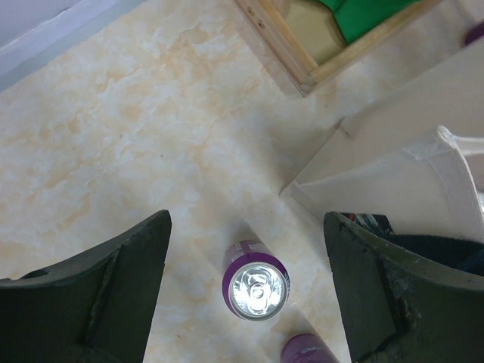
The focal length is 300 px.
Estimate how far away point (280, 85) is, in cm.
40.5
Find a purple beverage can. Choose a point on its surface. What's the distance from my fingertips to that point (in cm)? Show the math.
Where the fingertips would meet: pixel (247, 220), depth ≈ 14.9 cm
Purple beverage can: pixel (255, 285), depth ≈ 26.6 cm
Forward = object depth − fingertip depth = 26.6 − 14.9 = 11.7 cm
Right of the fingertips ≈ 0.8 cm
Down from the fingertips ≈ 7.4 cm
Straight-line distance = √(forward² + right² + down²) = √(11.7² + 0.8² + 7.4²) = 13.9 cm
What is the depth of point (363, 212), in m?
0.279
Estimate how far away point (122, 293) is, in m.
0.094
